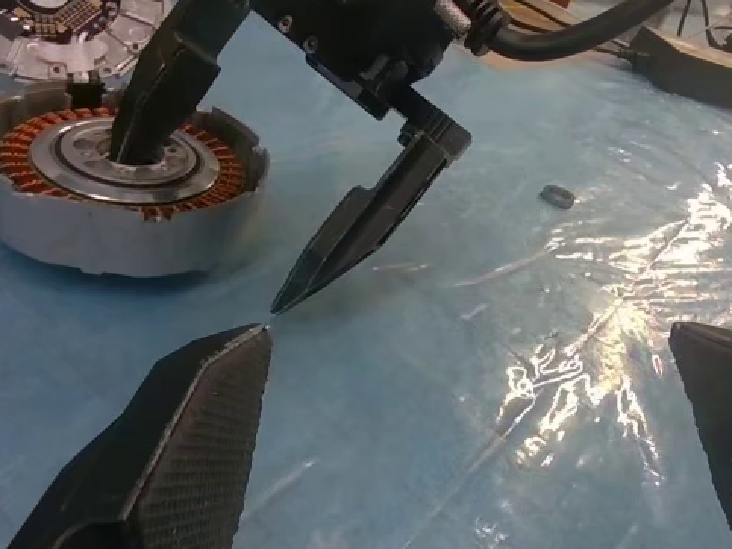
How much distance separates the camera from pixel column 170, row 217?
19.6 cm.
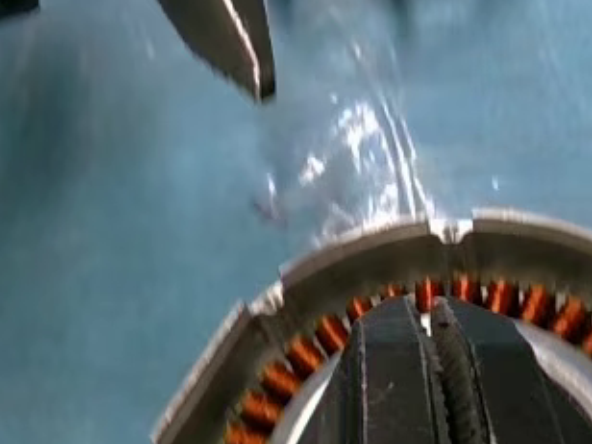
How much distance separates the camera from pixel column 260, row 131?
21.7 cm.
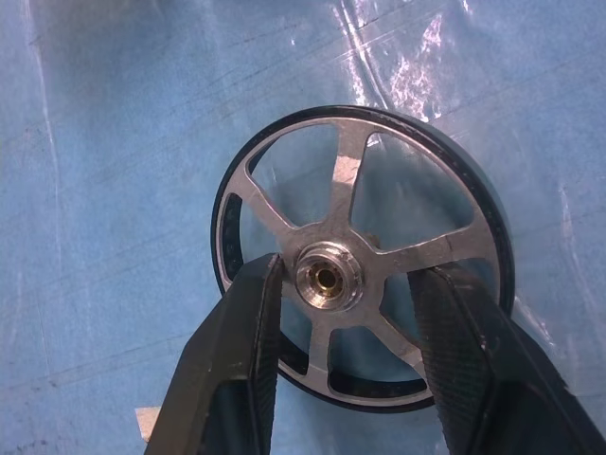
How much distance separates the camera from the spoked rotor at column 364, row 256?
9.6 cm.
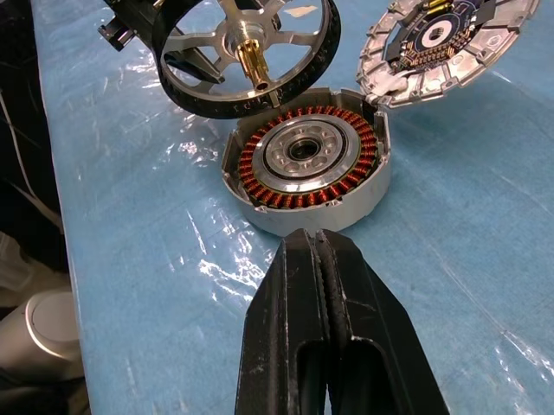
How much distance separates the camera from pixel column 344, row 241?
8.5 cm.
